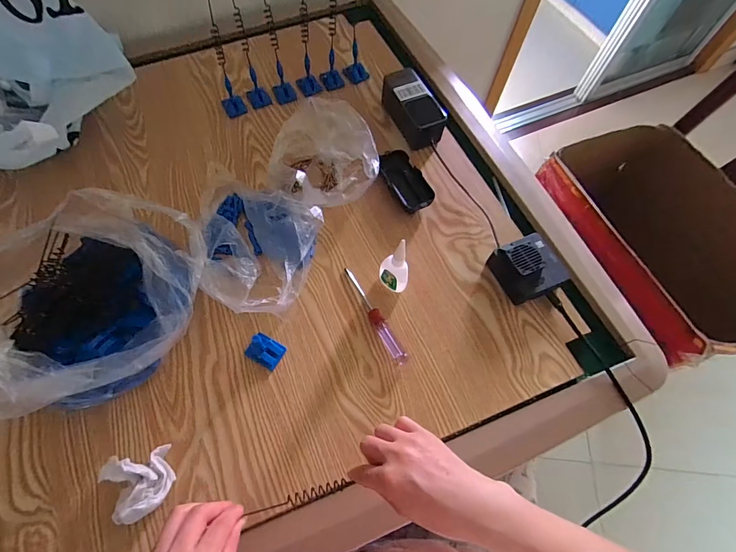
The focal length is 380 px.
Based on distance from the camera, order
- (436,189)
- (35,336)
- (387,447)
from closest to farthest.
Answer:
(387,447)
(35,336)
(436,189)

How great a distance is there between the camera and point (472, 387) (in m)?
0.469

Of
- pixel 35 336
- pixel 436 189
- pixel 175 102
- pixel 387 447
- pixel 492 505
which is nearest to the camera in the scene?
pixel 492 505

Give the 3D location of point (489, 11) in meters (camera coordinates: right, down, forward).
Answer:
(0.362, -0.794, 1.213)

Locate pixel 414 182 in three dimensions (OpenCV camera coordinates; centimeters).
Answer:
(7.0, -14.3, 59.5)

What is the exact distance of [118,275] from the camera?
47.9 centimetres

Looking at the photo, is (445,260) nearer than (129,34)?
Yes

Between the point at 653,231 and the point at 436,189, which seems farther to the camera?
the point at 653,231

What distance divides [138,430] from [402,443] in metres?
0.316

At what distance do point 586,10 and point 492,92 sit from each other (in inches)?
47.16

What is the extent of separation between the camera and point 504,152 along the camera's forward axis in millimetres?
668

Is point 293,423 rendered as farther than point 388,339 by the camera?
No

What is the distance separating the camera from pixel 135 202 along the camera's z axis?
42.6 centimetres

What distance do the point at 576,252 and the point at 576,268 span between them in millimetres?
26

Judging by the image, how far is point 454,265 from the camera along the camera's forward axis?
1.798 ft

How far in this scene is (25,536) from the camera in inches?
14.25

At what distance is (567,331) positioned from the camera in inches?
19.94

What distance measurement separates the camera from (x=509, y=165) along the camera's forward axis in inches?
25.45

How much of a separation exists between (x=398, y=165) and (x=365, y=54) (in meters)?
0.298

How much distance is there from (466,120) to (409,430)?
0.546 meters

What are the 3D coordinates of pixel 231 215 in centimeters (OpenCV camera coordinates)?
(-20.4, -9.0, 55.1)

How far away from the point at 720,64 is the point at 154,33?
254.7 centimetres

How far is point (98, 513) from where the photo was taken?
0.377 m
